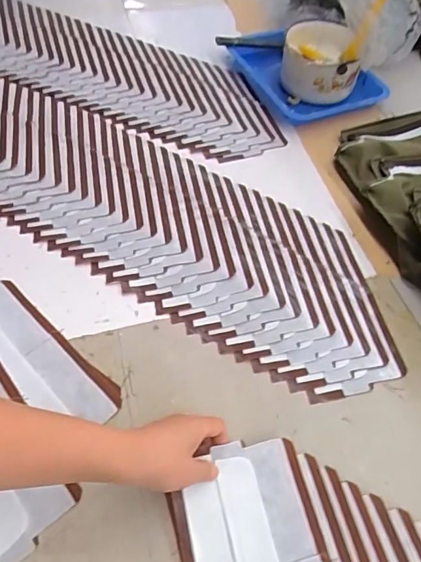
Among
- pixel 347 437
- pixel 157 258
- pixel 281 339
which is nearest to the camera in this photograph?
pixel 347 437

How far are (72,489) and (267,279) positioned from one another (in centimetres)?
31.4

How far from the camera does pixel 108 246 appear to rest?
622 millimetres

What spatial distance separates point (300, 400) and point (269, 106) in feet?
1.74

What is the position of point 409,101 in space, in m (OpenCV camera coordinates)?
(0.379, -0.341, 0.844)

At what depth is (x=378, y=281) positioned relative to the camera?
1.957 ft

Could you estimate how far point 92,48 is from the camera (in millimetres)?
908

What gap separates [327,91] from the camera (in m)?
0.77

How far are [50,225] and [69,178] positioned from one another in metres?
0.08

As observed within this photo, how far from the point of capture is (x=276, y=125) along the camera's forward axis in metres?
0.77

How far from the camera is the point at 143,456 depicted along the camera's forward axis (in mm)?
378

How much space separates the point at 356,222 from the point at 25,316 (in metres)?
0.46

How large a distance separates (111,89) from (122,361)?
0.53 m

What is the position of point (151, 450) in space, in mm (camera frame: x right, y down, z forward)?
(-48, 138, 385)

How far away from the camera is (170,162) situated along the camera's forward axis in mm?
737

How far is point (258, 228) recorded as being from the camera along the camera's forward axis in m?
0.63

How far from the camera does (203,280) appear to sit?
1.931 feet

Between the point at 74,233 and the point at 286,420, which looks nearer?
the point at 286,420

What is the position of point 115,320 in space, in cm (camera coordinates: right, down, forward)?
(-11.4, 4.7, 56.5)

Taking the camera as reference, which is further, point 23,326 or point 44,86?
point 44,86

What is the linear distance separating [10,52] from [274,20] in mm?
511

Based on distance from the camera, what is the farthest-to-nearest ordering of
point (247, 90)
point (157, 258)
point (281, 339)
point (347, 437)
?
1. point (247, 90)
2. point (157, 258)
3. point (281, 339)
4. point (347, 437)

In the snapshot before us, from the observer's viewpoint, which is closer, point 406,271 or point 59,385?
point 59,385
